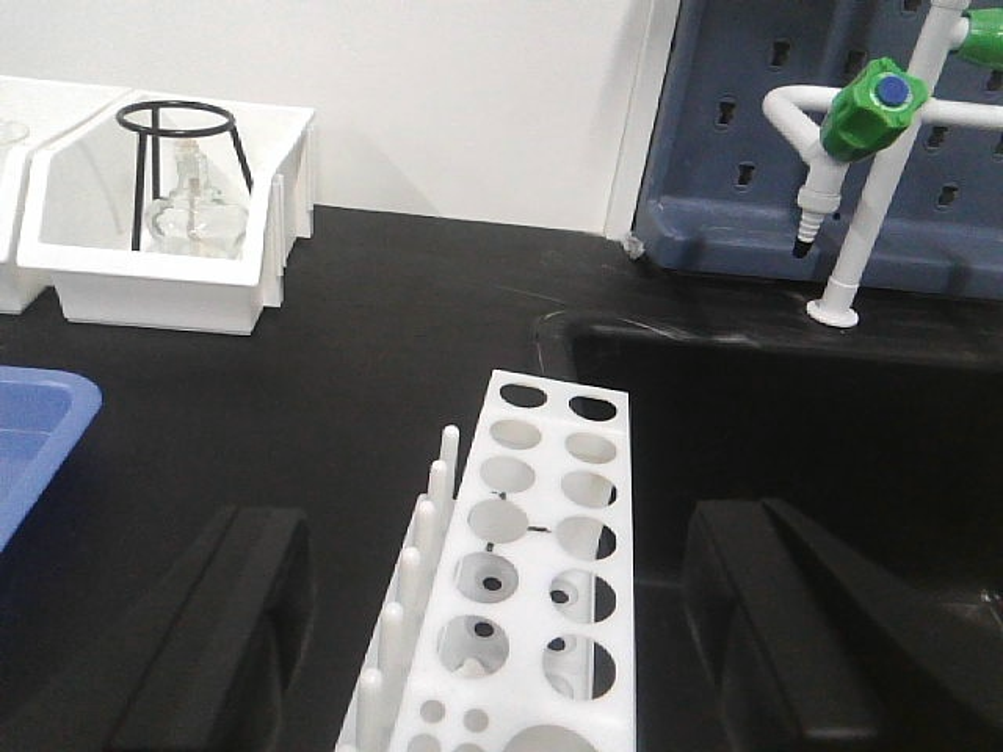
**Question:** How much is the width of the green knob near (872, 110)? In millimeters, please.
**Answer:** 38 mm

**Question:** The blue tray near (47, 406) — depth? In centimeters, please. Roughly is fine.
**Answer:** About 44 cm from the camera.

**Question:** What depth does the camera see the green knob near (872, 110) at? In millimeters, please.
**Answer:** The depth is 409 mm.

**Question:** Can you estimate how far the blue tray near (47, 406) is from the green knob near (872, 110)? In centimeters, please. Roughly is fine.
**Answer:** 48 cm or so.

